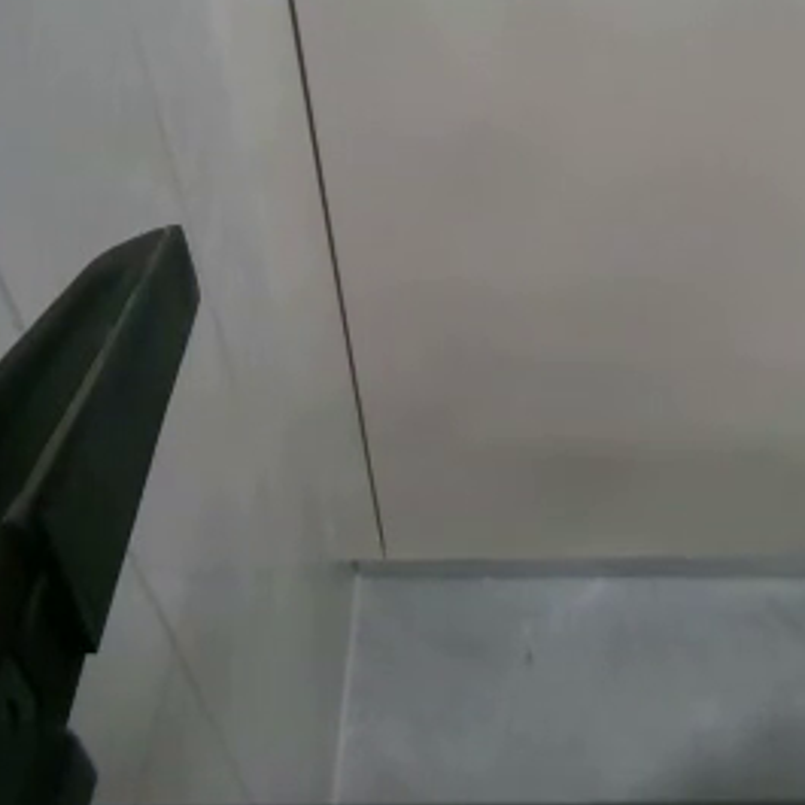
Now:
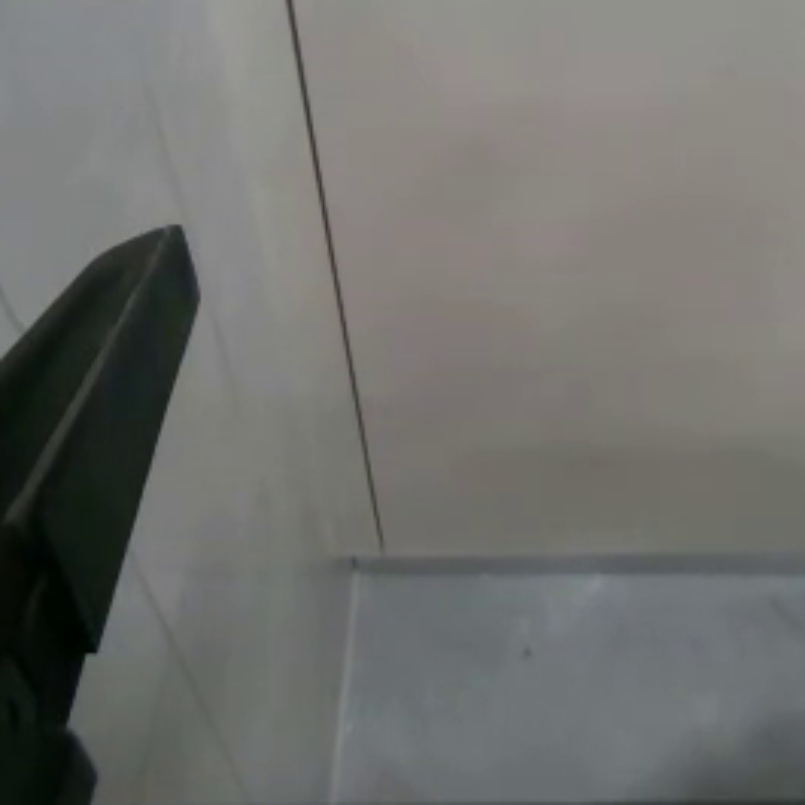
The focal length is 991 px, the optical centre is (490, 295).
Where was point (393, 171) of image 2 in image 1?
[395, 173]
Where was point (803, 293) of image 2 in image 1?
[804, 295]
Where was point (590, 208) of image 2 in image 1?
[592, 209]
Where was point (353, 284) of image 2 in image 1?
[356, 285]
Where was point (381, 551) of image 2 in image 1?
[382, 554]
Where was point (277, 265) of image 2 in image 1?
[280, 267]
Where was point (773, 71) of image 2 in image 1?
[773, 73]
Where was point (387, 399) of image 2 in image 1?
[389, 401]
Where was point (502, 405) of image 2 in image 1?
[504, 407]
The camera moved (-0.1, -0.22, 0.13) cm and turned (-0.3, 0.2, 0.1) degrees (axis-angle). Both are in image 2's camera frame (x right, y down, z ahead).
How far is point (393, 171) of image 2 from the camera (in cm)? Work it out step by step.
Match in image 1: (395, 173)
Lens distortion: small
Corrected for the turn = (395, 173) rotated by (0.3, -0.2, -0.1) degrees = (391, 168)
Disparity in y = 168 - 171 = -3 px, too small to triangulate
Estimated depth ≈ 45.9 cm
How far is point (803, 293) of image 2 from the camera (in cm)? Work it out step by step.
Match in image 1: (804, 295)
Lens distortion: small
Corrected for the turn = (804, 295) rotated by (0.3, -0.2, -0.1) degrees = (800, 289)
Disparity in y = 289 - 293 = -4 px, too small to triangulate
Estimated depth ≈ 51.8 cm
